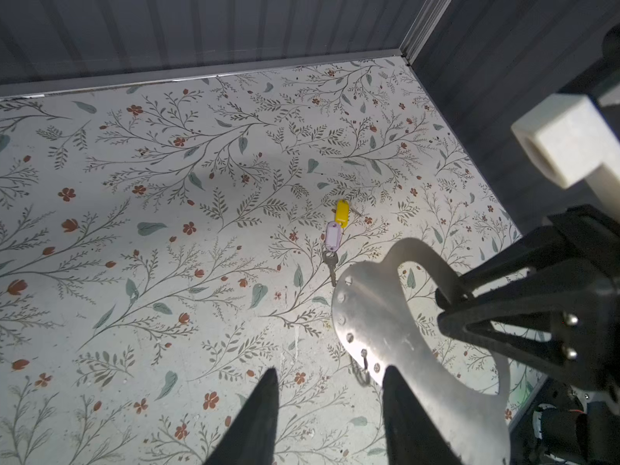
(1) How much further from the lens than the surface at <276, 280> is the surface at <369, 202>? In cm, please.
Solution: Around 9 centimetres deeper.
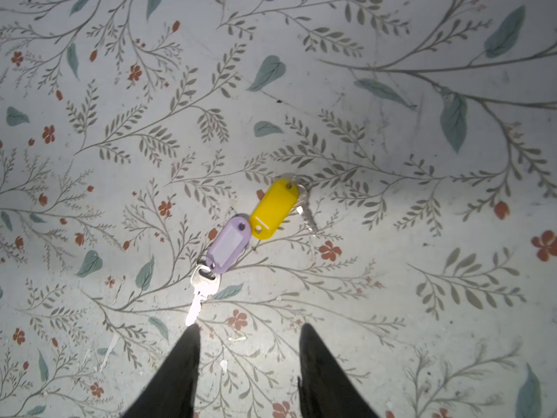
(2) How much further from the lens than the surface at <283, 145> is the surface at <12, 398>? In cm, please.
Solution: Around 4 centimetres deeper.
